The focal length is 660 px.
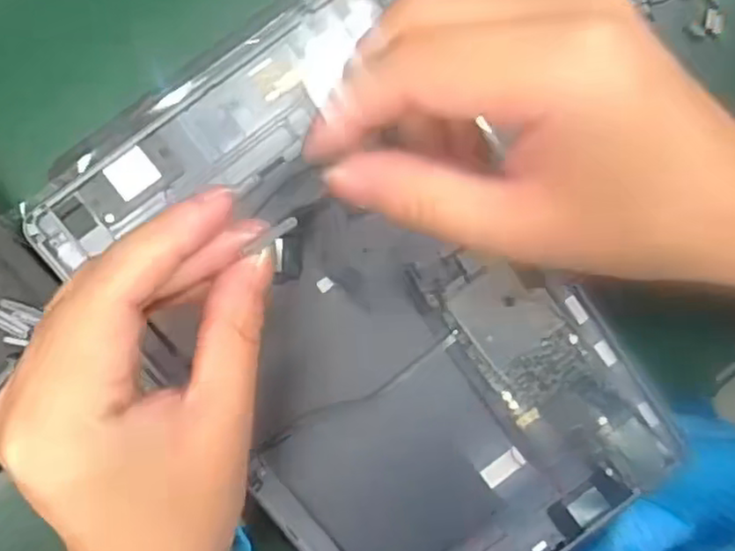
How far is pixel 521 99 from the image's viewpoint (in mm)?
154

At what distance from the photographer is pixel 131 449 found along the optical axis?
170mm

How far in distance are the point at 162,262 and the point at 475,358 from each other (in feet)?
0.516

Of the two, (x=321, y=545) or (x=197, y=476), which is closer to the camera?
(x=197, y=476)

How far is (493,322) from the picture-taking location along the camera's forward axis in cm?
28.3

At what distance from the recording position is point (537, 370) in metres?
0.288

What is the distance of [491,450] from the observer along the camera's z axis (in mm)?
291

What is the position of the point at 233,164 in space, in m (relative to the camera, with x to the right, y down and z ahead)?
(-0.052, -0.043, 0.264)

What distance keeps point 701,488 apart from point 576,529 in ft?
0.216

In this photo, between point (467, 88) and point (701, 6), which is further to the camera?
point (701, 6)

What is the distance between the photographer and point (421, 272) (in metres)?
0.278

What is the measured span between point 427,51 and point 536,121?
3.1 cm

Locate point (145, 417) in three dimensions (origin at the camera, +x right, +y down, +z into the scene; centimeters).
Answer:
(-5.8, 3.8, 17.3)

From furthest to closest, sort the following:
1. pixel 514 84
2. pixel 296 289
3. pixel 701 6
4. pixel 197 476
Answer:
pixel 701 6
pixel 296 289
pixel 197 476
pixel 514 84

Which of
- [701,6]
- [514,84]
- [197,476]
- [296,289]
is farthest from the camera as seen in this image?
[701,6]

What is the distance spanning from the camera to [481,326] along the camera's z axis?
0.283 meters

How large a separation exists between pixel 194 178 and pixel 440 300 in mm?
112

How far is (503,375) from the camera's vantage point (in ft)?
0.939

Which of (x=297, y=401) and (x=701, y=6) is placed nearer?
(x=297, y=401)

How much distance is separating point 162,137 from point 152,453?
13.4 cm

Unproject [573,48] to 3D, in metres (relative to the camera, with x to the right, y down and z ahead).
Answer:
(0.046, -0.050, 0.149)

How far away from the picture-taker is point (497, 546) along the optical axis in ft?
0.972

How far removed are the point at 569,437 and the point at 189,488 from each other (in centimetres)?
17.9
